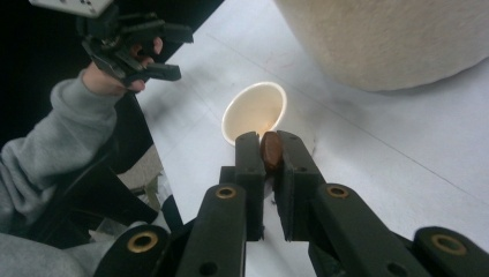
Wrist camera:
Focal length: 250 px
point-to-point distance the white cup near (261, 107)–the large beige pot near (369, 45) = 10.6 centimeters
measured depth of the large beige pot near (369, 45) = 16.4 centimeters
